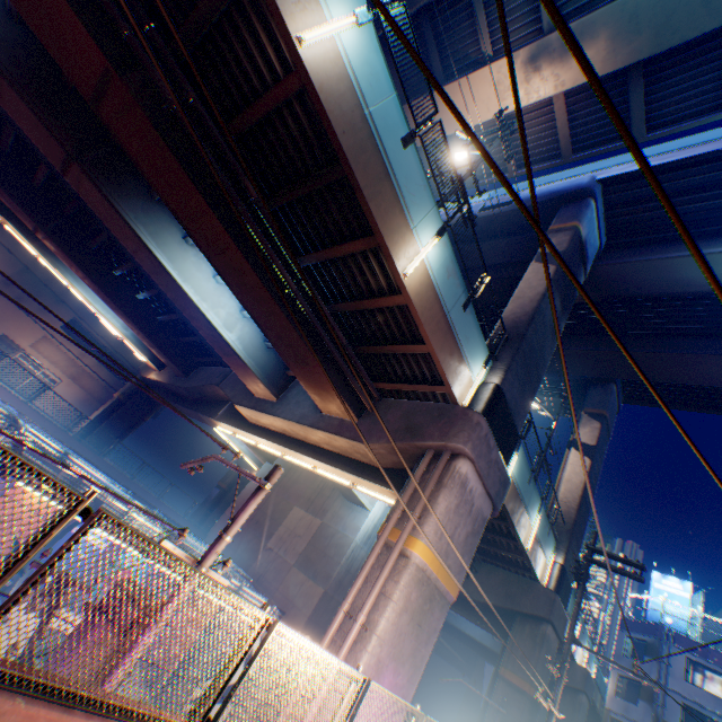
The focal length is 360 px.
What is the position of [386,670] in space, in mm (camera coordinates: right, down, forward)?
(605, 7385, 8609)

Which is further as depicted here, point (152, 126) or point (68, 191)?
point (68, 191)

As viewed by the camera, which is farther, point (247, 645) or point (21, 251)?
point (21, 251)

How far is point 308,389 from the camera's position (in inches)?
552

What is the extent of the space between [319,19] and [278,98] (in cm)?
156

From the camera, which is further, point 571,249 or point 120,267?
point 120,267

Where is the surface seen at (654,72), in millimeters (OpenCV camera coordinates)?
(12109, -11877, 14875)

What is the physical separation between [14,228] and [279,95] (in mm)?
25162

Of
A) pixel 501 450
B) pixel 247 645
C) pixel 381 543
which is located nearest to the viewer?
pixel 247 645

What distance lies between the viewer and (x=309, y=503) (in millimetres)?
25172

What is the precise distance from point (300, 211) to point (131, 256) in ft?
46.9

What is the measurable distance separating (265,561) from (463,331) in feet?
67.0

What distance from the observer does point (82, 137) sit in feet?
37.5

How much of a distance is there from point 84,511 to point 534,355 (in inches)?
580

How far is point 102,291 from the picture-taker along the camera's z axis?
21328 mm

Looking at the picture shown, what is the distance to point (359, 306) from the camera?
10.8 m

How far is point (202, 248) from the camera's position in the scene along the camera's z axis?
10.8m

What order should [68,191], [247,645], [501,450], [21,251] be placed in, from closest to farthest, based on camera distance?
[247,645] < [501,450] < [68,191] < [21,251]

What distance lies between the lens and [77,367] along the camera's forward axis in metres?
37.8

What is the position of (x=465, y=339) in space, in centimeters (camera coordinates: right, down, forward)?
(338, -71, 1168)

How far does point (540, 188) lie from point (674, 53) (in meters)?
7.88

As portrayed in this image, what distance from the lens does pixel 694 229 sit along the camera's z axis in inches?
731

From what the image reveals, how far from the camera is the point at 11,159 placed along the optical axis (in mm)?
18203
